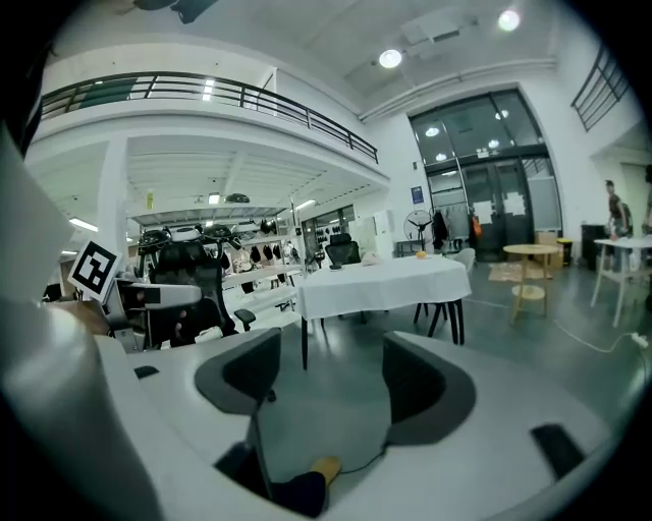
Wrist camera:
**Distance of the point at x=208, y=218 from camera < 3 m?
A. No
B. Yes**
B.

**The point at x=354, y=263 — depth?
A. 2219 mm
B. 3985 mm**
A.

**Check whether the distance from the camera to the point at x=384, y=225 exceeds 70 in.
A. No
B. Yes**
B.

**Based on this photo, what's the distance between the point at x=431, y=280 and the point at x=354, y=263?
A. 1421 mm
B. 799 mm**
A.

